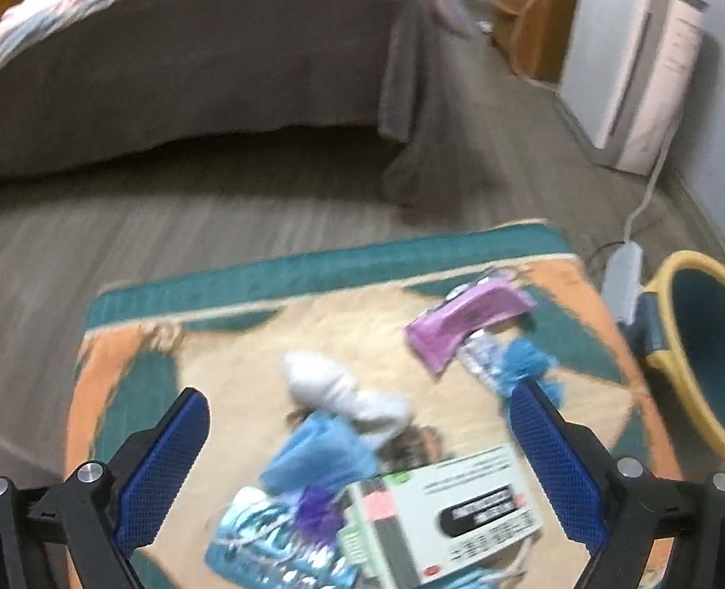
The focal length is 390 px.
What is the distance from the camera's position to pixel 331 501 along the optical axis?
0.21 metres

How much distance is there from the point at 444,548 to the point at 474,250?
0.870 feet

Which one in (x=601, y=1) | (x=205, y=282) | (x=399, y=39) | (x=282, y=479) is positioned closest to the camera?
(x=282, y=479)

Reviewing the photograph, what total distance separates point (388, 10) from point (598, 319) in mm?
556

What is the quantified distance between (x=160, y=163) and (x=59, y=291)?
0.44 m

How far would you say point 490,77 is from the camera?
4.137ft

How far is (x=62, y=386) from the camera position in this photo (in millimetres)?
508

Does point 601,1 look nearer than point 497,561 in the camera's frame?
No

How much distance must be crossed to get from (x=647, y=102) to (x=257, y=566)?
3.903ft

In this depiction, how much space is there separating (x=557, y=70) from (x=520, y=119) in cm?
53.5

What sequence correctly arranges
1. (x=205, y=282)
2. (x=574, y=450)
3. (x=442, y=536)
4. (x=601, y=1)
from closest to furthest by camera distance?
1. (x=574, y=450)
2. (x=442, y=536)
3. (x=205, y=282)
4. (x=601, y=1)

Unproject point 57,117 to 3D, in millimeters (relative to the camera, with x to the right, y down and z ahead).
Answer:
(-788, -448, 679)

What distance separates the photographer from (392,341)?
0.32 metres

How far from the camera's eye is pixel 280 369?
11.81 inches

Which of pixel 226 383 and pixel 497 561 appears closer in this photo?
pixel 497 561

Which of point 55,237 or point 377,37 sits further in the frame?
point 55,237

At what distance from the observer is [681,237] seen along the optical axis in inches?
29.17

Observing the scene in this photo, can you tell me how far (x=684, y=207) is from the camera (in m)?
0.78

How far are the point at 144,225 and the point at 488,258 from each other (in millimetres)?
720

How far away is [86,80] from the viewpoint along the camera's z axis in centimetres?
61.6

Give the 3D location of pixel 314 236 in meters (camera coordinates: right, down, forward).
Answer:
(-0.091, -0.110, 0.713)

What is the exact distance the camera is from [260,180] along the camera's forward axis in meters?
0.82

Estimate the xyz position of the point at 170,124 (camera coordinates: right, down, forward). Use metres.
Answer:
(-0.424, -0.372, 0.712)
